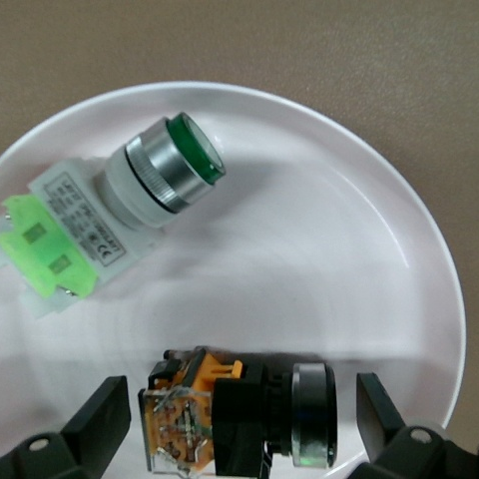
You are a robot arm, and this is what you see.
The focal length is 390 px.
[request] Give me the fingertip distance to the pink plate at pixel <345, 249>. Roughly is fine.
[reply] About 72 mm.
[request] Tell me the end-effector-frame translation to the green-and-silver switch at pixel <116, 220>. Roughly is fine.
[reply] Left: 35 mm; up: 71 mm; back: 40 mm.
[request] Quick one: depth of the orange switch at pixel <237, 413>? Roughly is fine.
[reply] About 129 mm.
